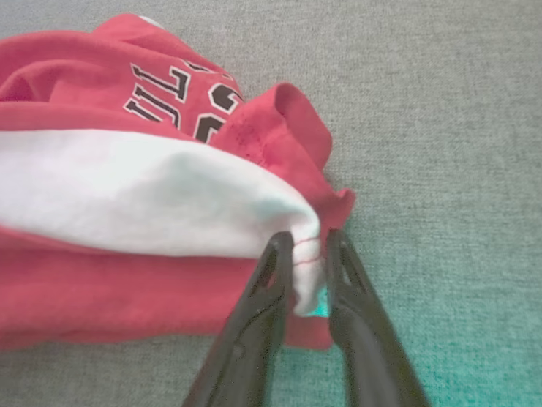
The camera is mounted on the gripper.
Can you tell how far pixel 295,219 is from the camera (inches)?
About 4.0 inches.
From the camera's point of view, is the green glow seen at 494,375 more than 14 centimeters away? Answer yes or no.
No.
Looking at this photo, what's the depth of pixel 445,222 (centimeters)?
About 11.1 centimeters.
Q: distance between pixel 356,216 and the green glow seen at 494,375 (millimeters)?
About 60 millimeters.
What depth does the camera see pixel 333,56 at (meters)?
About 0.159 meters.
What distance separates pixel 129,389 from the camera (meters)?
About 0.114 meters.
